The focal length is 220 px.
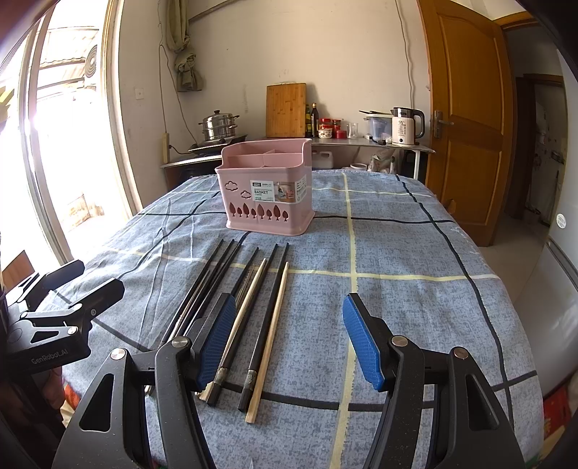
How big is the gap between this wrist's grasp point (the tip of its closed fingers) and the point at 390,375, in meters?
0.077

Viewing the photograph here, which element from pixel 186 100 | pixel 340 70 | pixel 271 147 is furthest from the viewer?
pixel 186 100

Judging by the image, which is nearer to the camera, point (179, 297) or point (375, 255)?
point (179, 297)

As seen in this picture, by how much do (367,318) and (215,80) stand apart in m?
1.987

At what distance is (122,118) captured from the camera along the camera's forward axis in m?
0.940

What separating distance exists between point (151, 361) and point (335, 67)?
1.799 m

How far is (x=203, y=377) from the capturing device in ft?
0.208

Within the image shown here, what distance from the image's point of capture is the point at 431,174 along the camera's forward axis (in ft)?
3.853

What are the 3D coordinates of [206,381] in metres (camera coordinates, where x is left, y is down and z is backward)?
(0.029, 0.050, -0.064)

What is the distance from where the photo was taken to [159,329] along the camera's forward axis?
198 mm

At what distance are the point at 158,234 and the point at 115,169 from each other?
1.215 m

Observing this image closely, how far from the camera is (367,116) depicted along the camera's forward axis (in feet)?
3.983

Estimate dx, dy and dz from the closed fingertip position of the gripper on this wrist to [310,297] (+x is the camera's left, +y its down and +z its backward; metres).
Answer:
(-0.023, 0.022, -0.100)

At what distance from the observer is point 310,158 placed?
342mm

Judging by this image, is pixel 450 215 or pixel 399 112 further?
pixel 399 112

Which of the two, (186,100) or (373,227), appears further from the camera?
(186,100)

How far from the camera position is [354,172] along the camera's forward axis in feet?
1.986

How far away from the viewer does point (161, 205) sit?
520mm

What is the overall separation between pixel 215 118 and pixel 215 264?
4.522ft

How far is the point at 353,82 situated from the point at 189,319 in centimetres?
172.2

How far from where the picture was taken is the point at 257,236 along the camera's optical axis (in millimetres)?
348

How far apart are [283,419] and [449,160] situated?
157.4 cm

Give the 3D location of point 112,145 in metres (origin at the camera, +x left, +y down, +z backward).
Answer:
(1.126, -0.620, -0.993)

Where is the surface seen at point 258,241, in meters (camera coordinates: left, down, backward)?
(0.044, -0.002, -0.336)

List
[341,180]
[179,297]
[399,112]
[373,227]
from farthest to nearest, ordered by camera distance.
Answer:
[399,112] → [341,180] → [373,227] → [179,297]

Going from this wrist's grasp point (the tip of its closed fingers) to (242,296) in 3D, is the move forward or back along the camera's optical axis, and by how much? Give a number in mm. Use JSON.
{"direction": "forward", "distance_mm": 111}

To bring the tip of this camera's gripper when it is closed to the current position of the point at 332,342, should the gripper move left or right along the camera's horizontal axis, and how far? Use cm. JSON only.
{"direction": "right", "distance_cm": 3.9}
